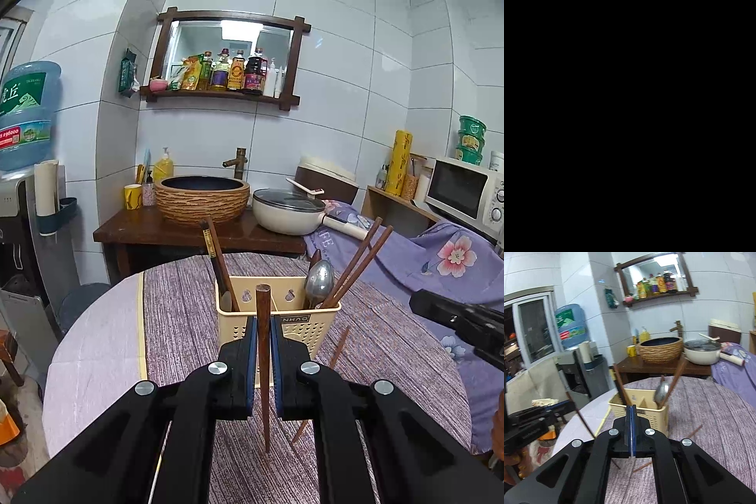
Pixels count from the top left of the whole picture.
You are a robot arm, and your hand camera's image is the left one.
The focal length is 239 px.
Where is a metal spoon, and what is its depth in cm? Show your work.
Location: (318, 281)
Edges: (306, 280), (333, 288)
Apparent size = √((333 - 306)² + (288 - 280)²) = 28 px
Real size ≈ 3.4 cm
Depth = focal length · real size / apparent size = 239 · 3.4 / 28 = 29.0 cm
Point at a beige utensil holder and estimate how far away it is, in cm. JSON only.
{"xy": [296, 326], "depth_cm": 26.3}
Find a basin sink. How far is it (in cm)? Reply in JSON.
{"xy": [202, 198], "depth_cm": 75.1}
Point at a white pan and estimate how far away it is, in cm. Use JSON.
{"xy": [291, 211], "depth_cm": 79.4}
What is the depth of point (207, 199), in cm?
75.7
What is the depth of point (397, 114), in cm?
106.2
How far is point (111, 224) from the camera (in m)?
0.789
